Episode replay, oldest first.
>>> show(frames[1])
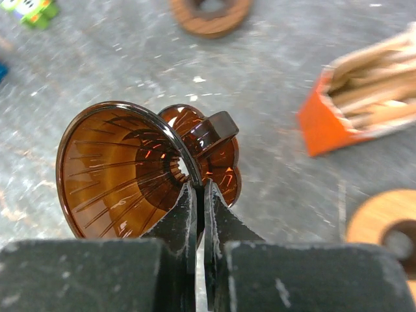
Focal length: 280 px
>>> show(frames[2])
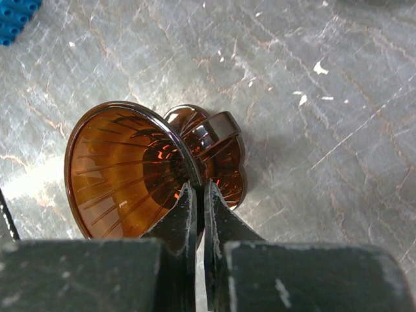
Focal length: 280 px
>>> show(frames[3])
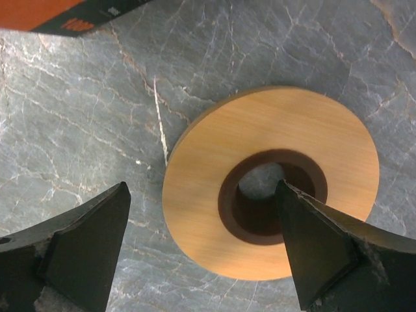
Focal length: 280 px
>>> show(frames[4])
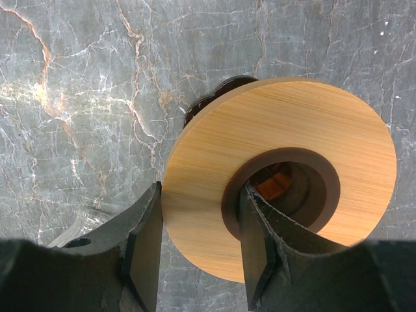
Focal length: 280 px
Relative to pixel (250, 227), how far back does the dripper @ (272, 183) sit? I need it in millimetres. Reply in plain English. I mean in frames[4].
My estimate is 61 mm.
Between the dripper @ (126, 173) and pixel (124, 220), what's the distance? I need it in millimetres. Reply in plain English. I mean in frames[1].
About 33 mm, straight-line.
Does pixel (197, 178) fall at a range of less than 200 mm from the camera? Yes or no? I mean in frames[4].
yes
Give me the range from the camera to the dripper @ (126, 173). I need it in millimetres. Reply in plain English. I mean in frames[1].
Somewhere near 201 mm.
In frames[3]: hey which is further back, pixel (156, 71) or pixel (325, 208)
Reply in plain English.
Pixel (156, 71) is further away.
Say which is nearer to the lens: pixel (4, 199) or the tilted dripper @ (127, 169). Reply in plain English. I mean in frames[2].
That's the tilted dripper @ (127, 169).
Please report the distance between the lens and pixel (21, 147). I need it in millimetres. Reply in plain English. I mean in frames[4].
It's about 219 mm away.
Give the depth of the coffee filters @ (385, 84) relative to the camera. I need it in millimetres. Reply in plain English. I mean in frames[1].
219 mm from the camera.
